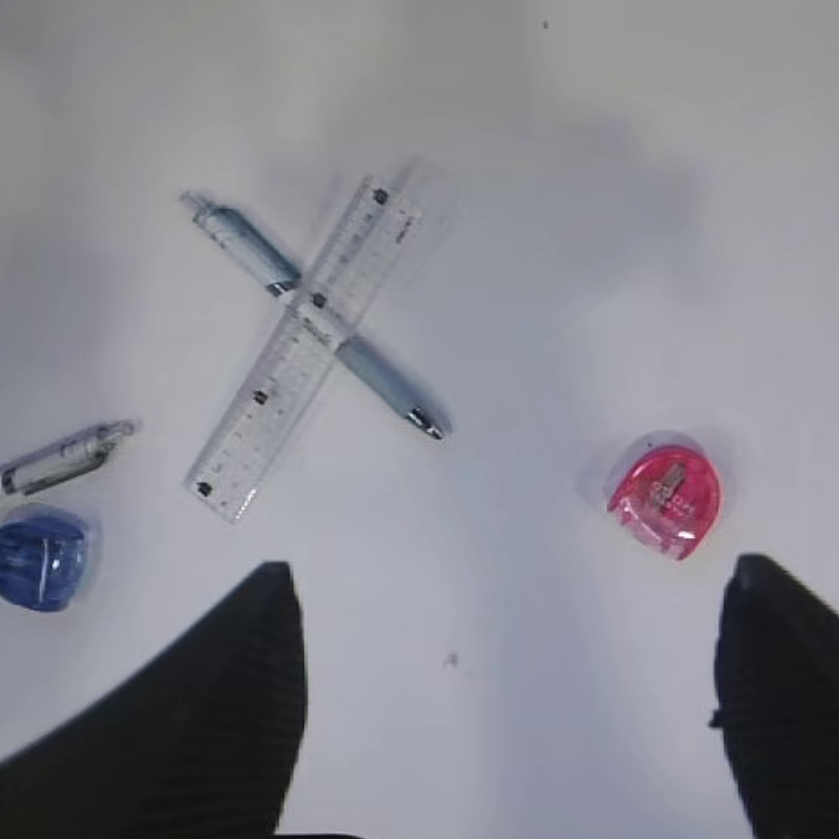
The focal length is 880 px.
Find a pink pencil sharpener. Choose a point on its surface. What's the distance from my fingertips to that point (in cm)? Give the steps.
Where the fingertips would meet: at (504, 583), depth: about 12.1 cm
Pink pencil sharpener: at (665, 496), depth: about 33.7 cm
Ahead = object depth - fingertip depth = 33.7 - 12.1 = 21.6 cm
Right of the fingertips: about 5.9 cm
Down from the fingertips: about 1.2 cm
Total distance = sqrt(ahead^2 + right^2 + down^2) = sqrt(21.6^2 + 5.9^2 + 1.2^2) = 22.4 cm
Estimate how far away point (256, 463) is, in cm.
38.0
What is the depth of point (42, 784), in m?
0.070
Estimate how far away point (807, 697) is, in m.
0.090
